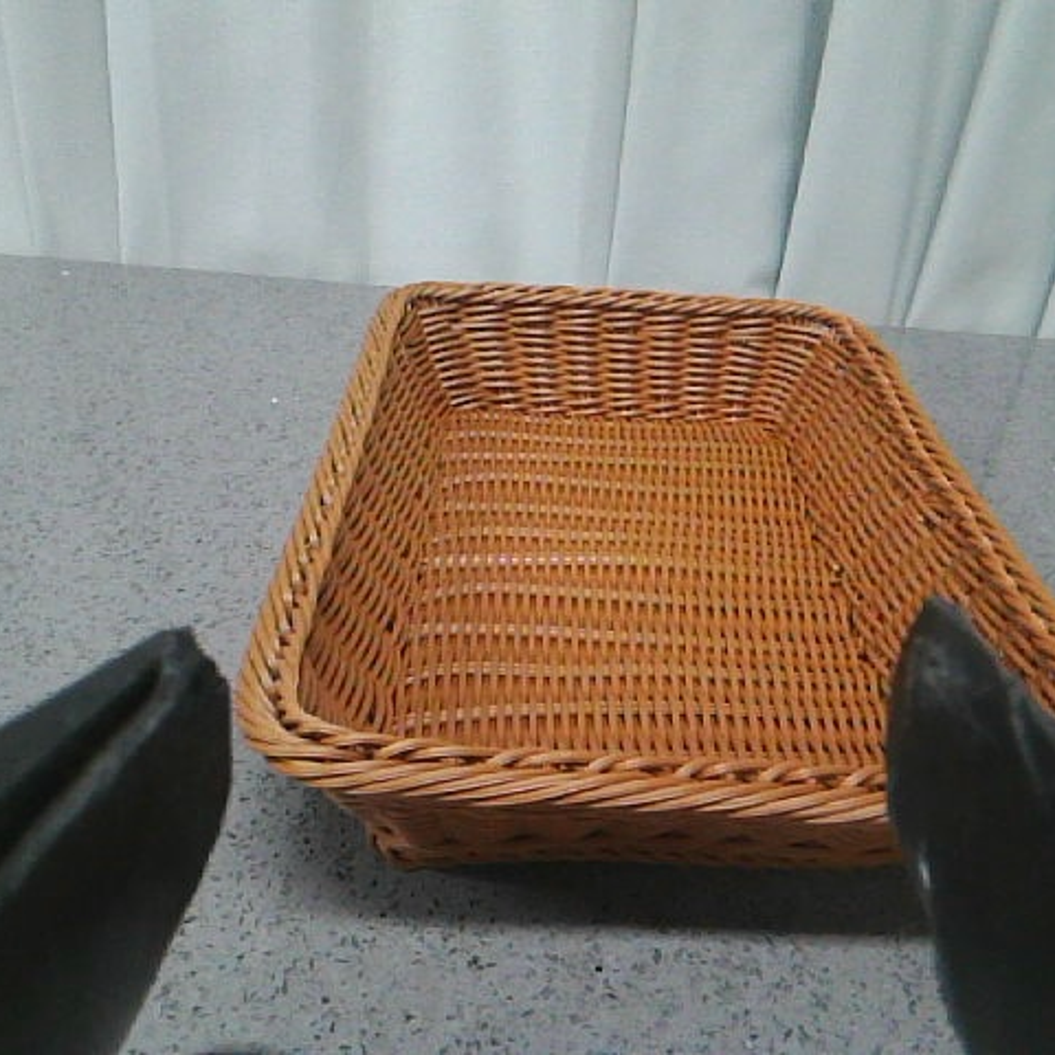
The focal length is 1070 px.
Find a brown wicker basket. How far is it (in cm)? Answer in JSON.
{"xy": [638, 596], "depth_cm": 41.8}
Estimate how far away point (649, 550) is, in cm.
44.8
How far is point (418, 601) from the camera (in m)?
0.40
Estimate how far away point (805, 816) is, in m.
0.26
